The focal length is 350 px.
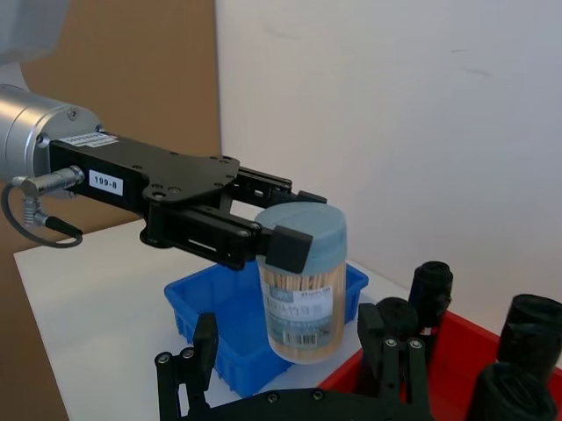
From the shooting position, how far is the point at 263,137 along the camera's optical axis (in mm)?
768

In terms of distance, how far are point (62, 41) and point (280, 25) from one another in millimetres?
390

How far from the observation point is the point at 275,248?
0.16 m

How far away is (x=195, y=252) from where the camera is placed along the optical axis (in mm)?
159

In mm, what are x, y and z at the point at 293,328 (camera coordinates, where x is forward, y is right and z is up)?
(183, 7, -62)

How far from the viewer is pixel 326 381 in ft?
1.12

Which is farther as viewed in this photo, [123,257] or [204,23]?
[204,23]

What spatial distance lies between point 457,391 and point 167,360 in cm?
40.6

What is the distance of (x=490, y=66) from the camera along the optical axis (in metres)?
0.42

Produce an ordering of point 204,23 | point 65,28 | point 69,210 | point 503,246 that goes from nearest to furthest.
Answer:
point 503,246
point 65,28
point 69,210
point 204,23

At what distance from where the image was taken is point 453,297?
0.54 m

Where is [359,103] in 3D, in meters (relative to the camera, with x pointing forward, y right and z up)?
(0.566, 0.131, 0.176)

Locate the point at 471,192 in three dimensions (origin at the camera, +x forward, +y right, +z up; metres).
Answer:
(0.469, 0.263, 0.025)

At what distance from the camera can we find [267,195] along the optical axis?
22.3 centimetres

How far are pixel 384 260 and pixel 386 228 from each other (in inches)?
2.54

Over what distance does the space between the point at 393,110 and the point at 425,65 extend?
0.08 meters

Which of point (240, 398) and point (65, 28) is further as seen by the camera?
point (65, 28)

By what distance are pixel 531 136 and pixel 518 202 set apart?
0.08 metres

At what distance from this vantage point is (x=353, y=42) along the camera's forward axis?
21.47 inches

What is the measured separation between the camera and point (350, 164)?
613 millimetres

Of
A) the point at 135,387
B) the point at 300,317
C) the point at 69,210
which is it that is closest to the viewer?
the point at 300,317

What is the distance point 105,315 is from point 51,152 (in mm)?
408
